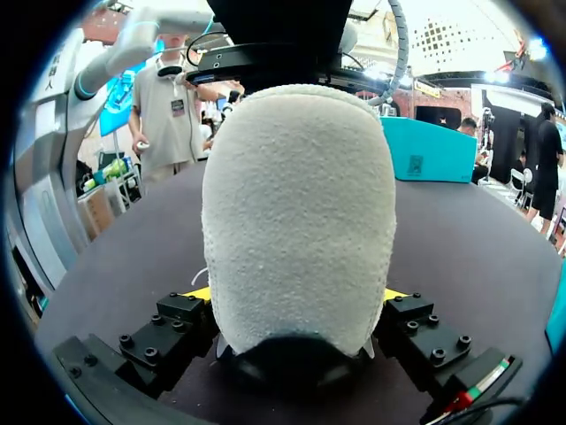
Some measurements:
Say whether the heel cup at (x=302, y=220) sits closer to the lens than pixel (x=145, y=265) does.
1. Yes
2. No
1. Yes

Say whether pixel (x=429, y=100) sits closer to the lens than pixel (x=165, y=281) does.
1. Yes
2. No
2. No

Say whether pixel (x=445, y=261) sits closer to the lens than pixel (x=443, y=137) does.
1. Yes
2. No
1. Yes

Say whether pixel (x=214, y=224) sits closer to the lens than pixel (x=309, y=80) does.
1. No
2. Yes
2. Yes

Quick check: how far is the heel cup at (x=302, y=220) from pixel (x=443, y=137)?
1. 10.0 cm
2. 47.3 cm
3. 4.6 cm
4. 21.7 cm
2. 47.3 cm

